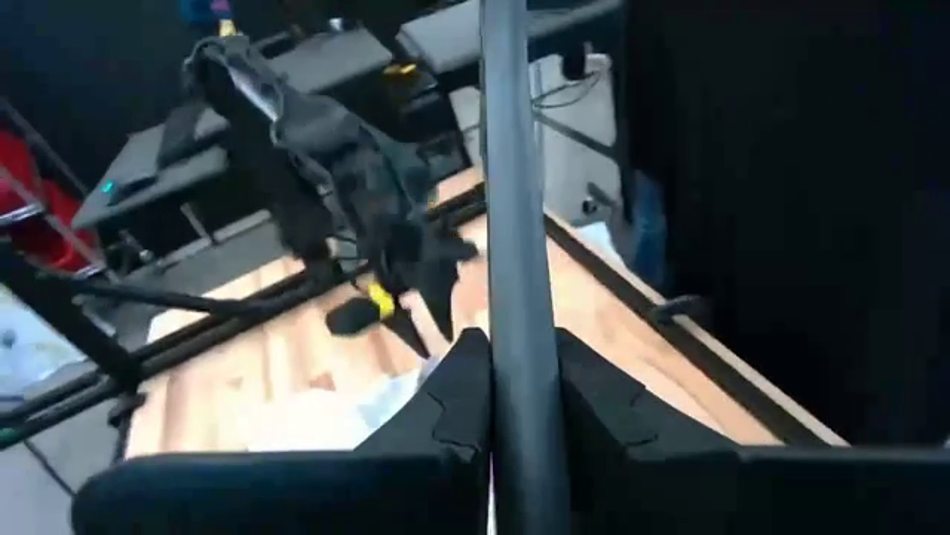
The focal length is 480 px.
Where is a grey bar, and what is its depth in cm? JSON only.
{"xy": [529, 462], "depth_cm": 7.9}
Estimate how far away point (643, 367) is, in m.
0.560
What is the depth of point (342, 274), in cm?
85.8
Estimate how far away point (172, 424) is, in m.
0.703
